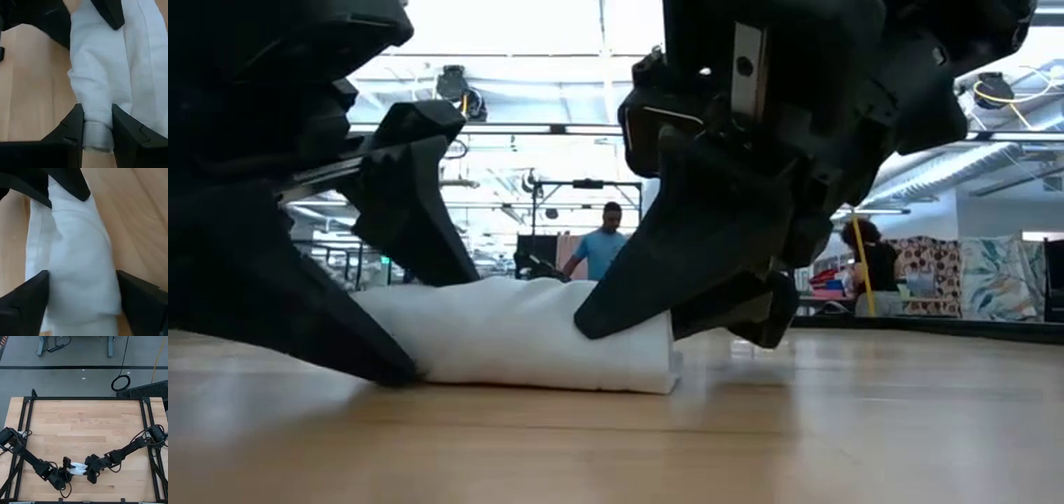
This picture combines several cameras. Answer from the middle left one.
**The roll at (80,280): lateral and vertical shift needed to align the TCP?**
2 mm left, 5 mm up.

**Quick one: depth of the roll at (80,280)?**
About 100 mm.

